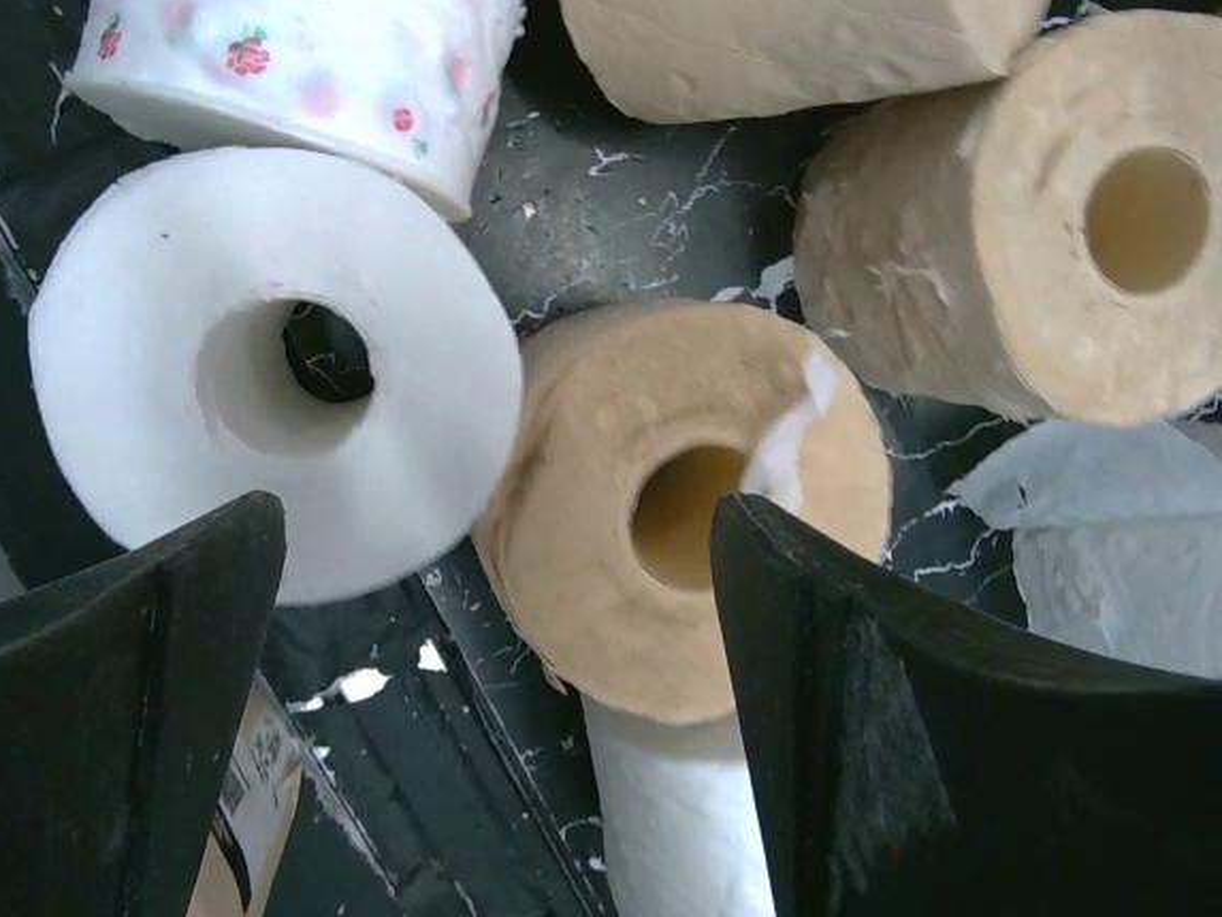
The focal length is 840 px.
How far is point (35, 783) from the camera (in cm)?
7.4
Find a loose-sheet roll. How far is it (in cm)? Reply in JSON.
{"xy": [178, 410], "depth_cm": 18.9}
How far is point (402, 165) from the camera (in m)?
0.211
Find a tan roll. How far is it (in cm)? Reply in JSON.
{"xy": [664, 406], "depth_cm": 21.4}
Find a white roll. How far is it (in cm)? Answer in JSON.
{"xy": [348, 26], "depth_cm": 19.6}
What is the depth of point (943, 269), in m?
0.236
